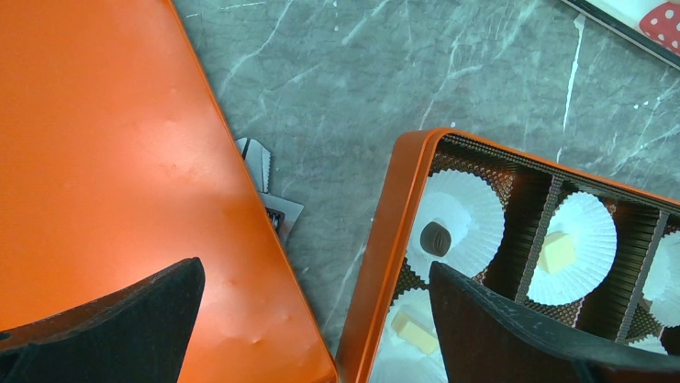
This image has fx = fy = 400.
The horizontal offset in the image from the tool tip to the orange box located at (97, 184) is 0.141 m to the left.
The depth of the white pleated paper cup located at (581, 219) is 0.315 m.
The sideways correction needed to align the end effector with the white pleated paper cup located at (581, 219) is 0.207 m to the right.
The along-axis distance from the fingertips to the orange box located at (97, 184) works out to 0.093 m.
